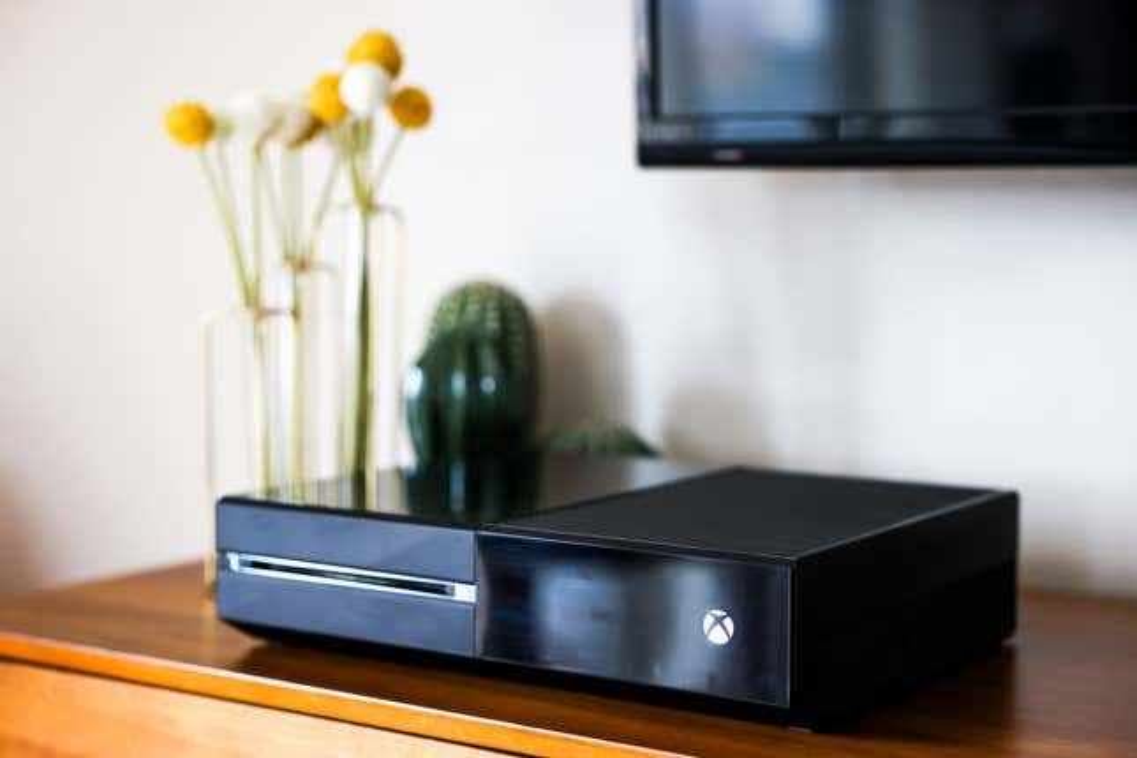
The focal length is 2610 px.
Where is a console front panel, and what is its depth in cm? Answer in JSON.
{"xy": [635, 617], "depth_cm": 139.3}
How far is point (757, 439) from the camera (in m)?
1.818
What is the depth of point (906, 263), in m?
1.745
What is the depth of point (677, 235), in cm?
184.0
